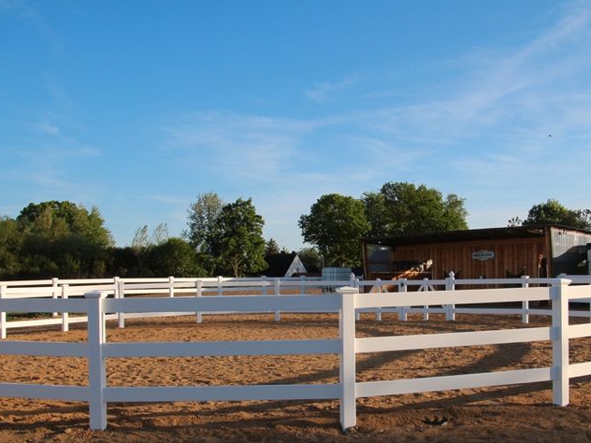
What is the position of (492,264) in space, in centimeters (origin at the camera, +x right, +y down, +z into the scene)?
(769, 170, 2300)

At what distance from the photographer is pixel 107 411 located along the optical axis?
18.3ft

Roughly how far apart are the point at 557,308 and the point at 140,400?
3.76 meters

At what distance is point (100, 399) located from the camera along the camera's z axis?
5032 millimetres

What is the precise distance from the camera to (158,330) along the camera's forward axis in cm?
1379

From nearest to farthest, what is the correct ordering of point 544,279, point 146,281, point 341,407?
point 341,407 → point 544,279 → point 146,281

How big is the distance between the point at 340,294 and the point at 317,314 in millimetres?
13913

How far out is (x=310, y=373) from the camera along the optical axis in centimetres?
736

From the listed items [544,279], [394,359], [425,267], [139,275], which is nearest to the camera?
[394,359]

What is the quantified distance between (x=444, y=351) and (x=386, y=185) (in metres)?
66.4

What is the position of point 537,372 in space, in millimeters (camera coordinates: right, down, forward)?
(2197, 1376, 5302)

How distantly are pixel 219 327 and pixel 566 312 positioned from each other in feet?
33.2

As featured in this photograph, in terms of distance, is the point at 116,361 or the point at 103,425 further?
the point at 116,361

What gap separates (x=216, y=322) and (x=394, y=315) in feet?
15.6

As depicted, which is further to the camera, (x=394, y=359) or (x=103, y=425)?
(x=394, y=359)

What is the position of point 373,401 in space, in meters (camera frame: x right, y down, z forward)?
(0.75, 1.73, 5.73)

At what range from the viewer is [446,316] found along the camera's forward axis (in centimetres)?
1470

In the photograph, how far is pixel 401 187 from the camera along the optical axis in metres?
69.7

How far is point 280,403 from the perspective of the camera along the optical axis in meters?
5.85

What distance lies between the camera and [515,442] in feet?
14.1

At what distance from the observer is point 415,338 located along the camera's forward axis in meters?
5.16

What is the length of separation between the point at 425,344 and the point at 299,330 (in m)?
8.40
